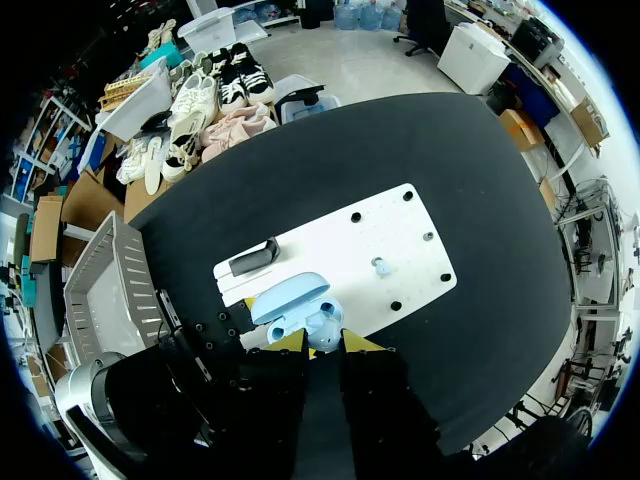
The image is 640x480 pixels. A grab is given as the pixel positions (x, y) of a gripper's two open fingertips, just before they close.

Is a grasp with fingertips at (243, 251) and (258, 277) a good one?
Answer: Yes

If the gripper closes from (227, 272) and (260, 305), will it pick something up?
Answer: No

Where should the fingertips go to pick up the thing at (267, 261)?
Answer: [[230, 272], [290, 249]]

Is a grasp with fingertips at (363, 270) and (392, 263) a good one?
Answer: Yes

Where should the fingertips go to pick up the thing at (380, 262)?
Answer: [[365, 270], [389, 261]]

